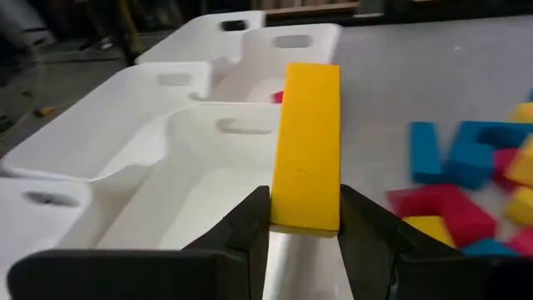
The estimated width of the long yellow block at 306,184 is 0.024 meters.
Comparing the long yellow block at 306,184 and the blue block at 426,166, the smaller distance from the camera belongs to the long yellow block.
